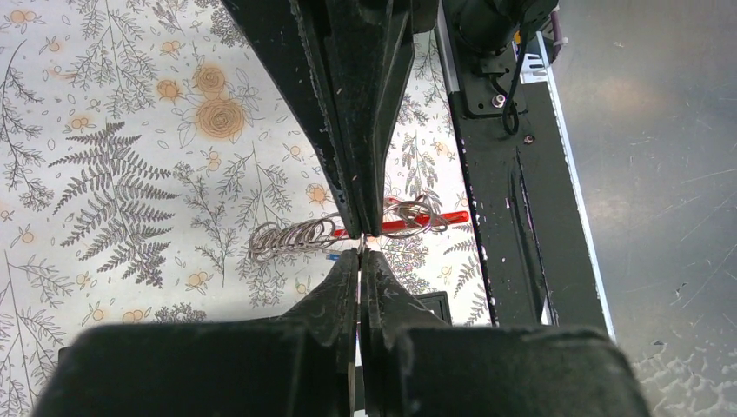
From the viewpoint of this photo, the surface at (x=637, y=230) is 16 inches away.
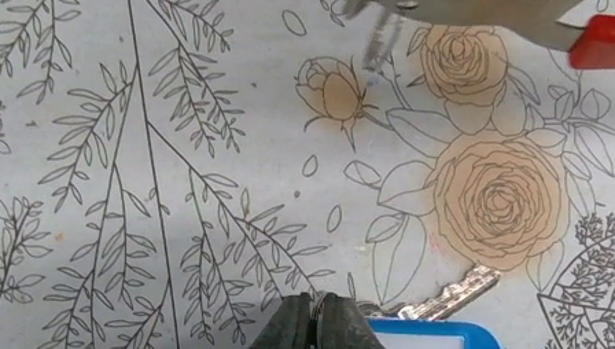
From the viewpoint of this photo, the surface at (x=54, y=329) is 6 inches away.
